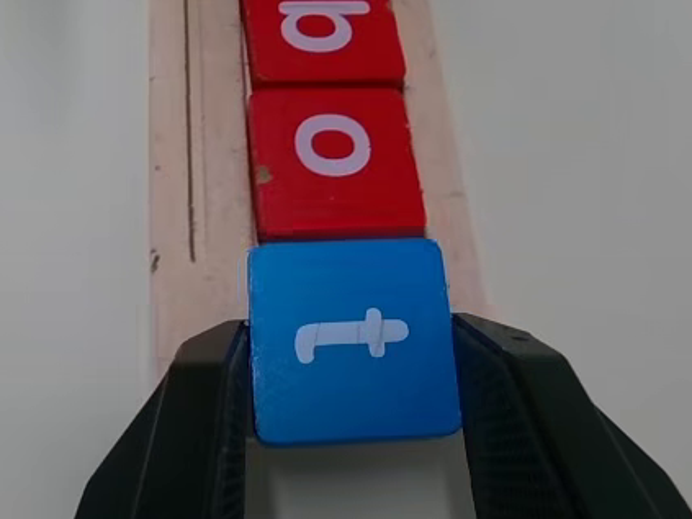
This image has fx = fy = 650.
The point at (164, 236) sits 0.118 meters from the camera.
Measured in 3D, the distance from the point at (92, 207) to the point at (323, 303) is 0.055 meters.
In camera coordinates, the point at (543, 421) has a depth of 0.070 meters.
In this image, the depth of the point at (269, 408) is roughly 0.090 meters.
